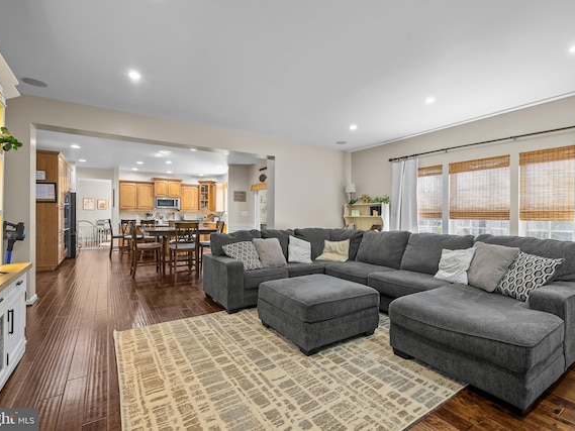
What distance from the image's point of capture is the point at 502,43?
239cm

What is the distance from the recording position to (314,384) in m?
1.93

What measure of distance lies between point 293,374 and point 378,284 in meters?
1.61

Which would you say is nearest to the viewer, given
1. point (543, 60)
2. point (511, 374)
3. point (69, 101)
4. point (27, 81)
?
point (511, 374)

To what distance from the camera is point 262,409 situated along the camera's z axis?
1.69m

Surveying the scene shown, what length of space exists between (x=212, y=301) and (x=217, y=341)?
4.26 feet

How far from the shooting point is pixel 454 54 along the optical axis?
8.39 feet

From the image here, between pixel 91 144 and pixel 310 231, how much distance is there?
16.9 feet

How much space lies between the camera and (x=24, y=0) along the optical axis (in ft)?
6.49

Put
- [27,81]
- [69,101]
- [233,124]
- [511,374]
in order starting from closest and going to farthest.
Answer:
1. [511,374]
2. [27,81]
3. [69,101]
4. [233,124]

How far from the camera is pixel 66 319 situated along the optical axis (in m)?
3.13

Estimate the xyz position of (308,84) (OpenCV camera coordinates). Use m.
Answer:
(0.24, -1.47, 3.22)

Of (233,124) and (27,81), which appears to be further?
(233,124)

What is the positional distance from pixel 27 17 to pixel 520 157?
5481 millimetres

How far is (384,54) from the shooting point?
2578 millimetres

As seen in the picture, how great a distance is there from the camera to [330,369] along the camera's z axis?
2.11 m

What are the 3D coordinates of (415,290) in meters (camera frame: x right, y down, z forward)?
(1.30, 0.76, 2.87)

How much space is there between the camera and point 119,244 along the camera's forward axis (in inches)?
319

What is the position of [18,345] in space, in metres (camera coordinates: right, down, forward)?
(-2.05, 1.00, 2.23)

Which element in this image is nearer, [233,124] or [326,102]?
[326,102]

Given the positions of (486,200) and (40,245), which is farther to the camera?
(40,245)

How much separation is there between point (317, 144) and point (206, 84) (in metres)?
3.17

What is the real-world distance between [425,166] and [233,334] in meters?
4.30
